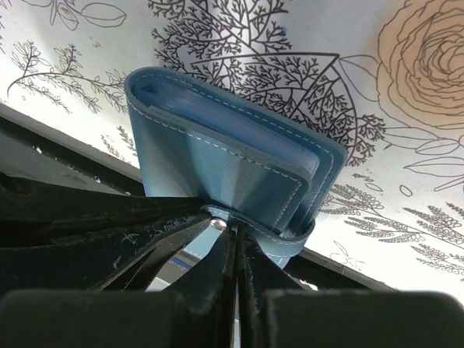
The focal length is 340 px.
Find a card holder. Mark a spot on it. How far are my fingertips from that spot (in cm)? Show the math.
Where the fingertips would meet: at (238, 232), depth: about 14.9 cm
Card holder: at (226, 153), depth: about 11.0 cm
Forward = object depth - fingertip depth = 11.0 - 14.9 = -3.9 cm
Right of the fingertips: about -0.4 cm
Down from the fingertips: about -3.0 cm
Distance = sqrt(forward^2 + right^2 + down^2) = sqrt((-3.9)^2 + (-0.4)^2 + (-3.0)^2) = 4.9 cm
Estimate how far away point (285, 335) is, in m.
0.031
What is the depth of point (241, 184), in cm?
12.0
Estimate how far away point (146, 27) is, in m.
0.111
